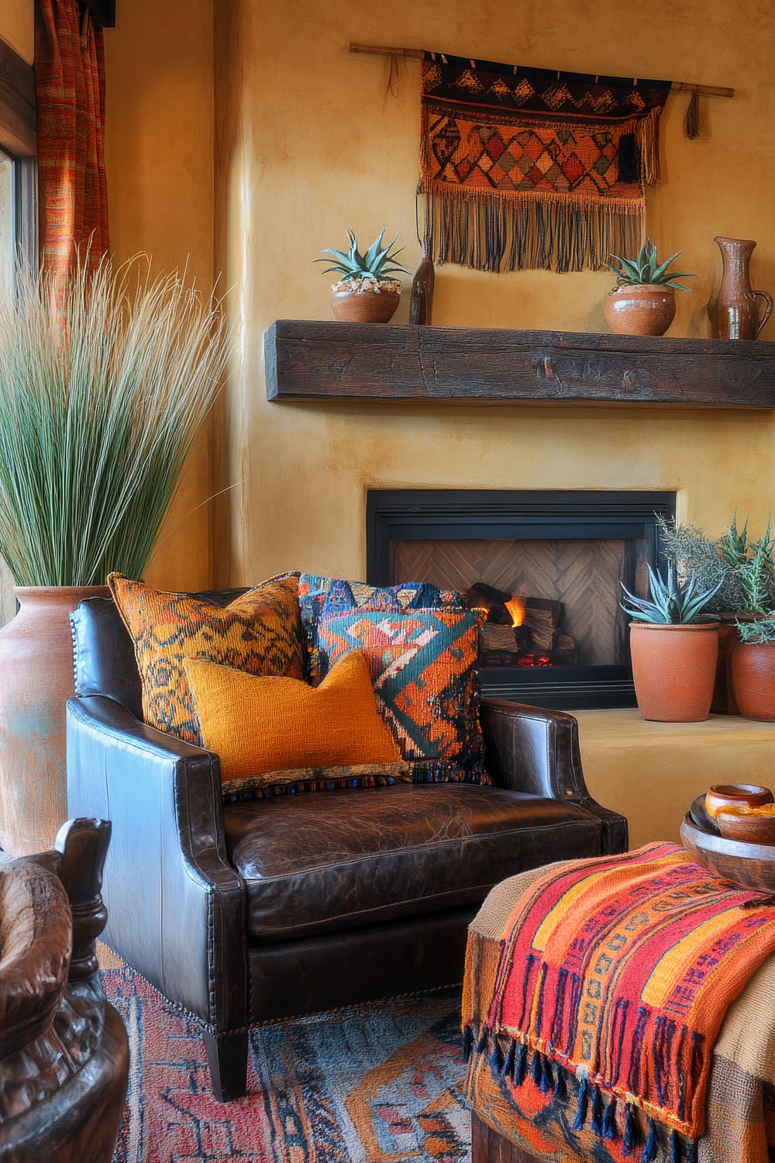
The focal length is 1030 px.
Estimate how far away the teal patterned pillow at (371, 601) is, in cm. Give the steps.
Edges: (305, 671), (461, 597)
Actual span ≈ 37.8 cm
Span in pixels = sqrt((461 - 305)^2 + (671 - 597)^2) = 173 px
Depth = focal length * actual span / span in pixels = 1030 * 37.8 / 173 = 225.1 cm
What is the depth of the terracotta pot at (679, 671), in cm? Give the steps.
Edges: (673, 624), (673, 722)
Actual span ≈ 30.4 cm
Span in pixels = 722 - 624 = 98 px
Depth = focal length * actual span / span in pixels = 1030 * 30.4 / 98 = 319.5 cm
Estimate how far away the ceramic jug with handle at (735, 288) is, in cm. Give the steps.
Edges: (747, 240), (737, 340)
Actual span ≈ 33.3 cm
Span in pixels = sqrt((747 - 737)^2 + (340 - 240)^2) = 100 px
Depth = focal length * actual span / span in pixels = 1030 * 33.3 / 100 = 343.0 cm
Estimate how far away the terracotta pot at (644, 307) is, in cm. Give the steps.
Edges: (603, 310), (676, 310)
Actual span ≈ 23.1 cm
Span in pixels = 676 - 603 = 73 px
Depth = focal length * actual span / span in pixels = 1030 * 23.1 / 73 = 325.9 cm
